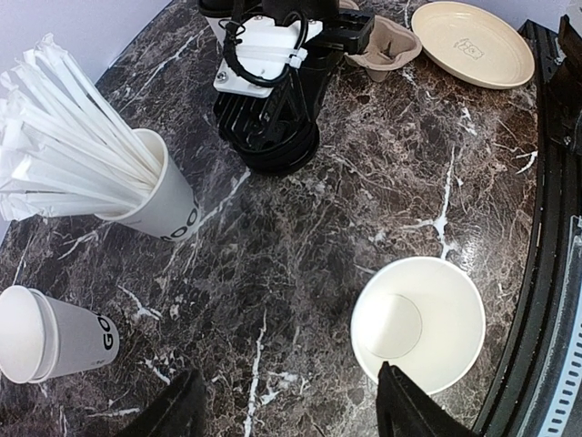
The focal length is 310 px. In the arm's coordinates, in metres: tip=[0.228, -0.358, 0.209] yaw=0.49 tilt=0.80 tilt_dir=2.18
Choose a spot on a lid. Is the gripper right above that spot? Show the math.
Lid: at (21, 319)
Spot straight below the gripper: (315, 353)
Offset right in the image ≈ -0.230 m
Offset up in the image ≈ 0.011 m
Image right, in the arm's axes = (cos(yaw), sin(yaw)) = (cos(0.49), sin(0.49)) = (0.882, 0.471)
Image up, in the arm's axes = (-sin(yaw), cos(yaw)) = (-0.471, 0.882)
Move = offset right × image right + offset up × image up = -0.230 × (0.882, 0.471) + 0.011 × (-0.471, 0.882) = (-0.208, -0.099) m
New position = tip + move = (0.228, -0.358) + (-0.208, -0.099) = (0.020, -0.457) m
Distance to move = √((-0.208)² + (-0.099)²) = 0.230 m
Lined up (within 0.02 m)? 0.230 ≥ 0.02, so no
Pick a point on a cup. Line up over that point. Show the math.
Cup: at (168, 216)
Spot straight below the gripper: (315, 353)
Offset right in the image ≈ -0.124 m
Offset up in the image ≈ 0.120 m
Image right, in the arm's axes = (cos(yaw), sin(yaw)) = (cos(0.49), sin(0.49)) = (0.882, 0.471)
Image up, in the arm's axes = (-sin(yaw), cos(yaw)) = (-0.471, 0.882)
Move = offset right × image right + offset up × image up = -0.124 × (0.882, 0.471) + 0.120 × (-0.471, 0.882) = (-0.166, 0.047) m
New position = tip + move = (0.228, -0.358) + (-0.166, 0.047) = (0.062, -0.311) m
Distance to move = √((-0.166)² + 0.047²) = 0.173 m
Lined up before the move (within 0.02 m)? 0.173 ≥ 0.02, so no
